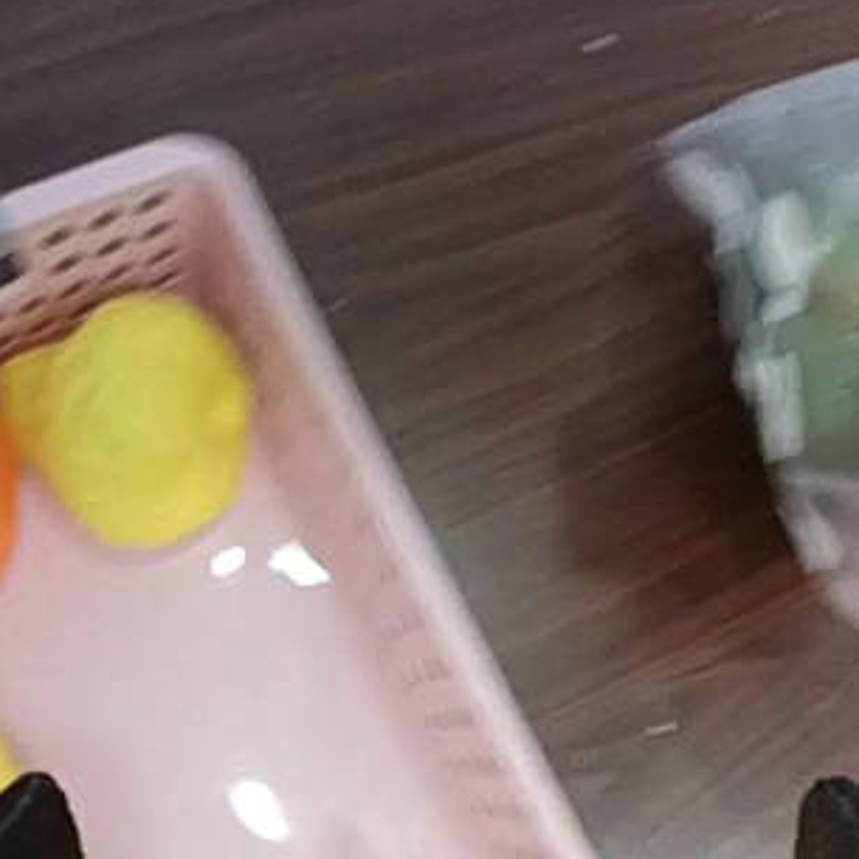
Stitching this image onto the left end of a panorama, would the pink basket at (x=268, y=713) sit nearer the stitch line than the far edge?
no
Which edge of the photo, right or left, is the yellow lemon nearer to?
left
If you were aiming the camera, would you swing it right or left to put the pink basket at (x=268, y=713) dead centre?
left
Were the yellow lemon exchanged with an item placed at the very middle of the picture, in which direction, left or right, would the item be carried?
left
